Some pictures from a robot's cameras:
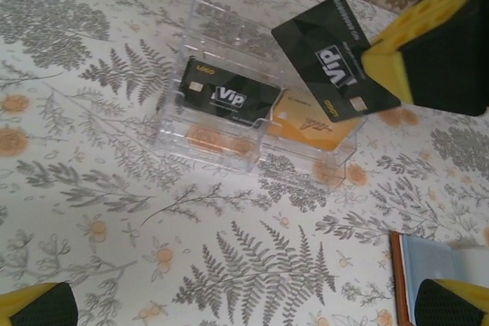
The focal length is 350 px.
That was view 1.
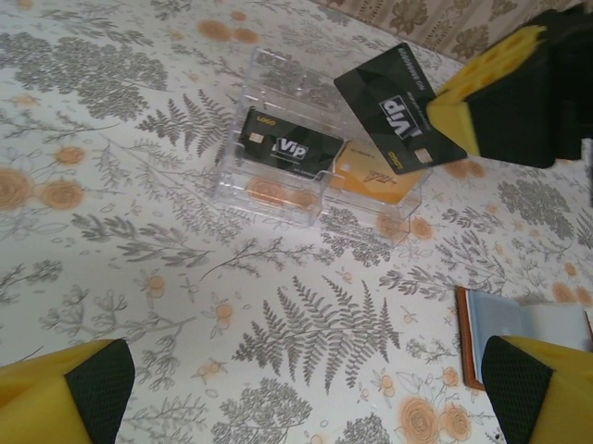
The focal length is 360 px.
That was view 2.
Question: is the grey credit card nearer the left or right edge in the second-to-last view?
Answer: Right

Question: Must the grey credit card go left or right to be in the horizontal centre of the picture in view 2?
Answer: Left

